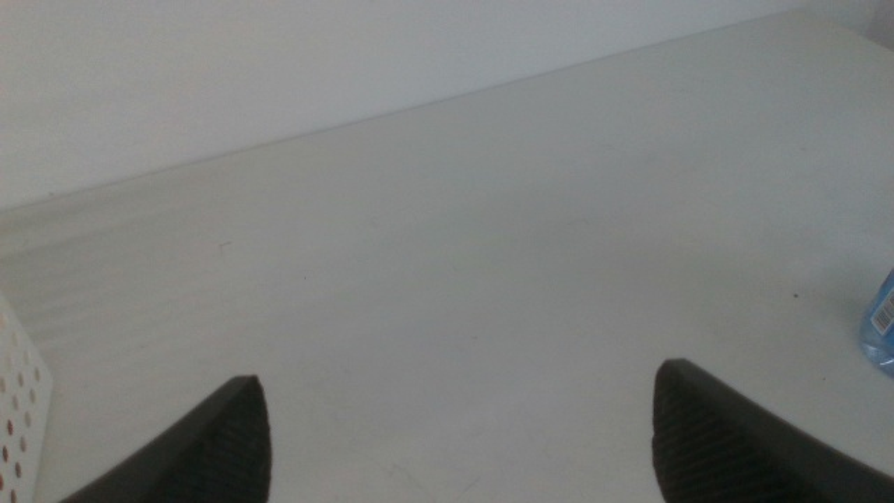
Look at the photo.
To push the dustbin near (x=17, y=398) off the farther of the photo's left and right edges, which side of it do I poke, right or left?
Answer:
Left.
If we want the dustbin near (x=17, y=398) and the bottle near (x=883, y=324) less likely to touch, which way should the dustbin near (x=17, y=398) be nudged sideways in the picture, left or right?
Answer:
Left.
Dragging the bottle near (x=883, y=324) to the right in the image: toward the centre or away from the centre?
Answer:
Away from the centre.
